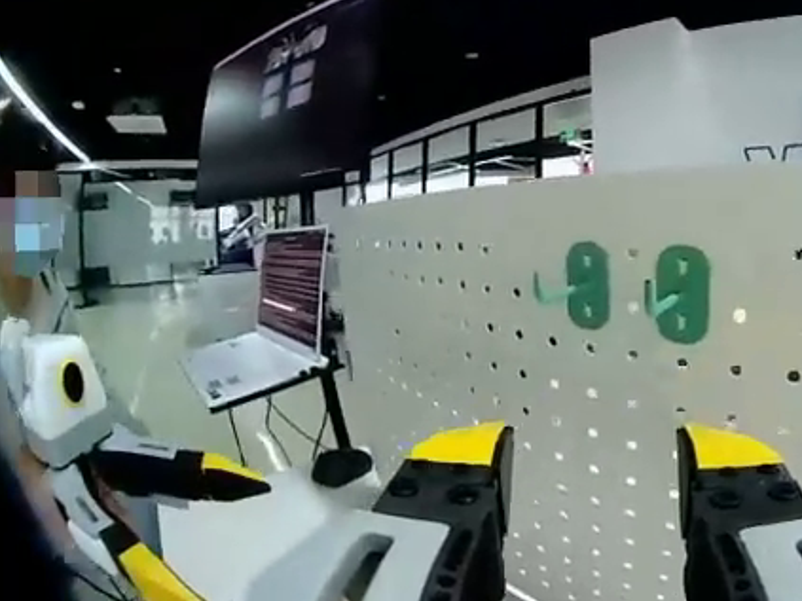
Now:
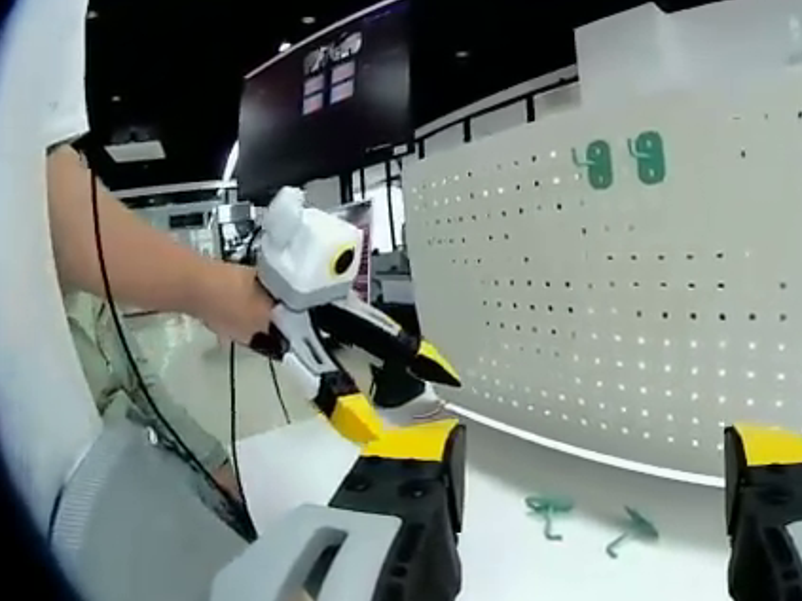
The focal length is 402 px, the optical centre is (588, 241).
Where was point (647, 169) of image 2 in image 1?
[676, 318]
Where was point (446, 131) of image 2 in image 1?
[451, 134]
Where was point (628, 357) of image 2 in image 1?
[608, 553]
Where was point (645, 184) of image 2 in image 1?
[669, 344]
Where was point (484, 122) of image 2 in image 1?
[490, 128]
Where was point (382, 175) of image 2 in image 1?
[383, 172]
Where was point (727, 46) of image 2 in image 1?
[750, 70]
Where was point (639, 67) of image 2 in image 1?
[656, 85]
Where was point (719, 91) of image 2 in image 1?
out of view
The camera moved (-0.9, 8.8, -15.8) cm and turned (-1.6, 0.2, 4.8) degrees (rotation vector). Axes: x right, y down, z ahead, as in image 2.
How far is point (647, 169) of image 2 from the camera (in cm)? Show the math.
In image 1: (676, 318)
Lens distortion: small
With the camera's turn undone = (676, 318) rotated by (1.6, -0.2, -4.8) degrees = (680, 299)
Disparity in y = 299 − 169 = 130 px
Pixels from centre = 299 − 241 = 58 px
Depth = (focal length × move down − pixels from centre × move ahead) / disparity = (402 × 8.8 − 58 × (-15.8)) / 130 = (3537.6 − (-916.4)) / 130 = 4454 / 130 = 34.3 cm
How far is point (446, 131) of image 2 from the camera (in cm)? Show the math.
In image 1: (451, 134)
Lens distortion: too large to triangulate
Depth ≈ 470.2 cm
